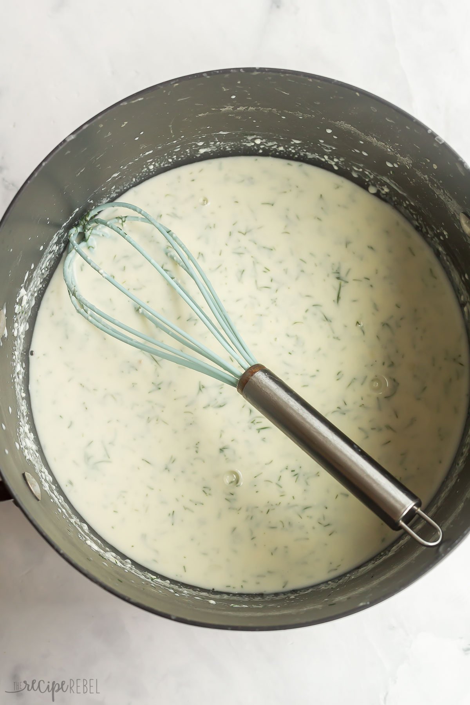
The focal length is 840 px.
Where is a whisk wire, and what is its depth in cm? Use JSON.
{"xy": [149, 311], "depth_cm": 43.8}
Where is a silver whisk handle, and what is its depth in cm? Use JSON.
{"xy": [333, 451], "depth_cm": 41.4}
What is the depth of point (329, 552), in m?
0.471
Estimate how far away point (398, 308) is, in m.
0.491
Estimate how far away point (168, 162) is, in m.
0.496
